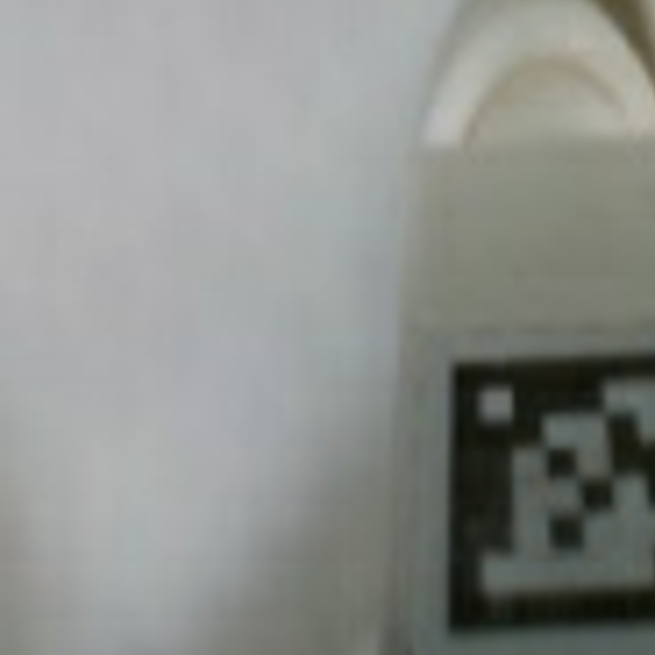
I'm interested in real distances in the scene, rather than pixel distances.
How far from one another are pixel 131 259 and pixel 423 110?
42 mm

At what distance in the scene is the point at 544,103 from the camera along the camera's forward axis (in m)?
0.135

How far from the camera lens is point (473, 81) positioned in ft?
0.454

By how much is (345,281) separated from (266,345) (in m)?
0.012

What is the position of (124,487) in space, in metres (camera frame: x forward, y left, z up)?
(0.167, 0.028, -0.013)

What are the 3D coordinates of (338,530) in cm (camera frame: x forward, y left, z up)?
(16.4, -0.2, -1.6)

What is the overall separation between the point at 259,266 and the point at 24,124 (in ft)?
0.109

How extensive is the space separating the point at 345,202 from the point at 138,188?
28mm

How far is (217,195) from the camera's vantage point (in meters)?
0.160

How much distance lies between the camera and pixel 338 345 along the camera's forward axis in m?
0.161

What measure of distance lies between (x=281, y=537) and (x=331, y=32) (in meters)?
0.041

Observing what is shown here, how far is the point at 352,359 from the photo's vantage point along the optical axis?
0.161 meters

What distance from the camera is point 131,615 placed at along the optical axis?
0.556ft

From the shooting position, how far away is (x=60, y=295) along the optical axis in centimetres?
16.5

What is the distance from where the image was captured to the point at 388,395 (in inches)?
6.32

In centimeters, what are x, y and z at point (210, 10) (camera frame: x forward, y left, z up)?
(15.7, 1.6, 2.4)

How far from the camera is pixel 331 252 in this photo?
0.159m
